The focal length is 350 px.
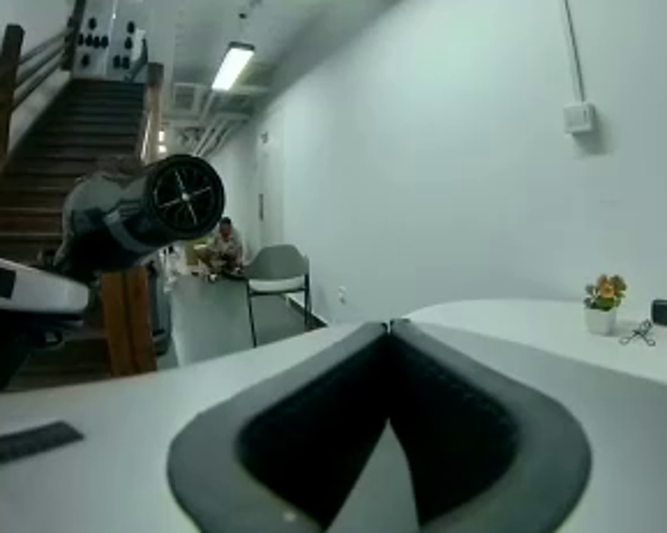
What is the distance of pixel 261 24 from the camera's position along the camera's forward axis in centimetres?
242.6

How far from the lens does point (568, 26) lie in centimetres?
75.4

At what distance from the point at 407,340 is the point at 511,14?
1357mm

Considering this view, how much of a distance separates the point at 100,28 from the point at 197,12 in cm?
457.0

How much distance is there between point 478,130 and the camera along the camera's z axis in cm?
118.8

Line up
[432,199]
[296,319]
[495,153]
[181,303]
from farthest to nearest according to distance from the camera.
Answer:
[181,303], [296,319], [432,199], [495,153]

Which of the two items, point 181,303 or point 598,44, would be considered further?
point 181,303

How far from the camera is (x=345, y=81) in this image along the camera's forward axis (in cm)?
204.9

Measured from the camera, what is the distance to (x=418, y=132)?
4.936ft

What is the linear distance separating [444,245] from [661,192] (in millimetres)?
897

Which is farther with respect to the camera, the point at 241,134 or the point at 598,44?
the point at 241,134

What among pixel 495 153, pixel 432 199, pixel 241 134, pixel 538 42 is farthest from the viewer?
pixel 241 134

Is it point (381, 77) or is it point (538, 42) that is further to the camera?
point (381, 77)

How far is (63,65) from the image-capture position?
3725 mm

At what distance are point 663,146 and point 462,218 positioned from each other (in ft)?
2.62

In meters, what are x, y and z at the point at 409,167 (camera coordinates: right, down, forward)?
(0.366, -0.469, 1.608)

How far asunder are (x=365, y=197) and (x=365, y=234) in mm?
220

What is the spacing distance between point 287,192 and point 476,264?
2251 mm

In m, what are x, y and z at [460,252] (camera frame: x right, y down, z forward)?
(0.521, -0.041, 1.405)

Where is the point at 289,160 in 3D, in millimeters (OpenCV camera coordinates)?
(-418, -949, 3102)

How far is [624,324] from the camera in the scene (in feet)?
2.45

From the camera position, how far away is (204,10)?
2150mm

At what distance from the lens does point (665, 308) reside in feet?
2.15
